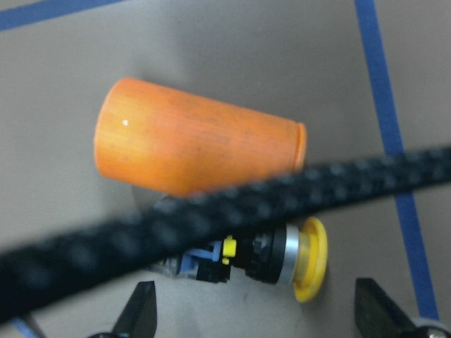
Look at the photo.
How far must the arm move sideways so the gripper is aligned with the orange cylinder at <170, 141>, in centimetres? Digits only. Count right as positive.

-3.4

